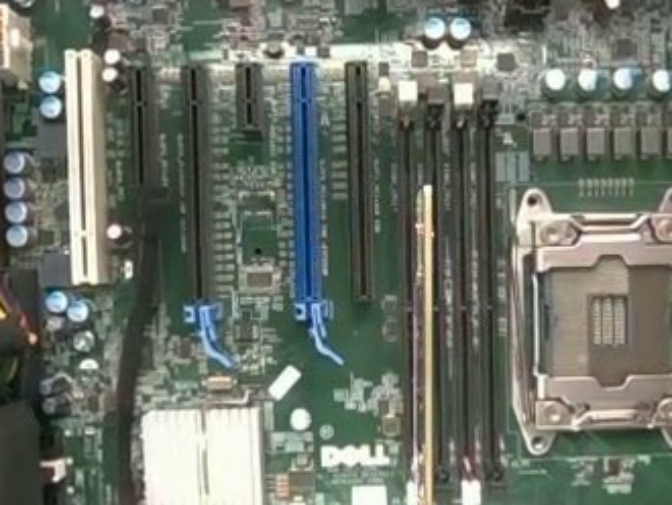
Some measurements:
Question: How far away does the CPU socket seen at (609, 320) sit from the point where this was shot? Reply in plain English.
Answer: Maybe 30.3 centimetres.

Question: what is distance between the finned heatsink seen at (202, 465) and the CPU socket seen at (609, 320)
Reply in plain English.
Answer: It's about 16.6 centimetres.

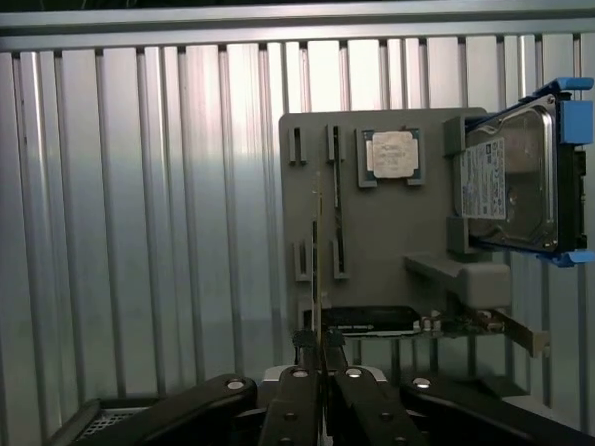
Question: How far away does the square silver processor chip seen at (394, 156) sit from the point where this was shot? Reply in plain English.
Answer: Maybe 37.0 centimetres.

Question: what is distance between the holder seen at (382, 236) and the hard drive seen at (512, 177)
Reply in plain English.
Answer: It's about 13.6 centimetres.

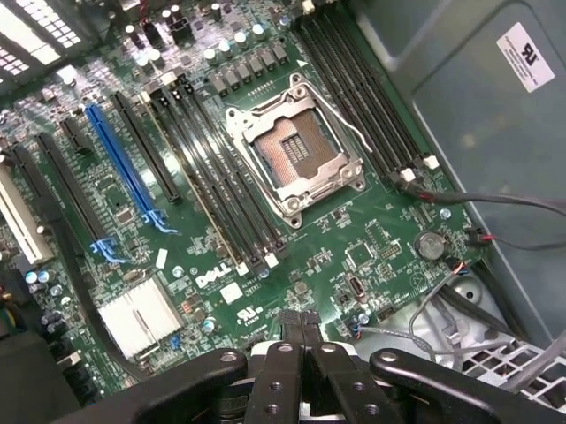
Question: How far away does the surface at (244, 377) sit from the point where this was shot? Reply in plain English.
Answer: Maybe 9.9 centimetres.

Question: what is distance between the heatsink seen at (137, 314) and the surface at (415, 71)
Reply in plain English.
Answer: It's about 25.6 centimetres.

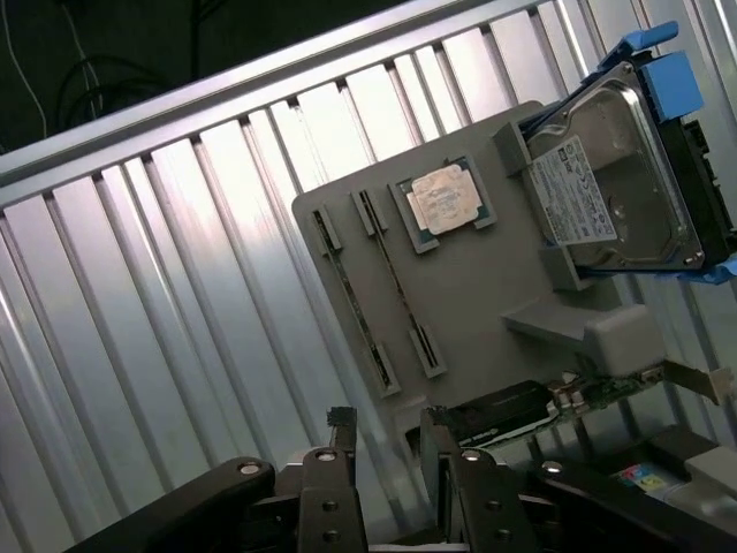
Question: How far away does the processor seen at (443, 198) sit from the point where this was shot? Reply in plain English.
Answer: Maybe 32.9 centimetres.

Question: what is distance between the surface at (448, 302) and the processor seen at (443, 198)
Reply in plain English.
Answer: It's about 7.7 centimetres.

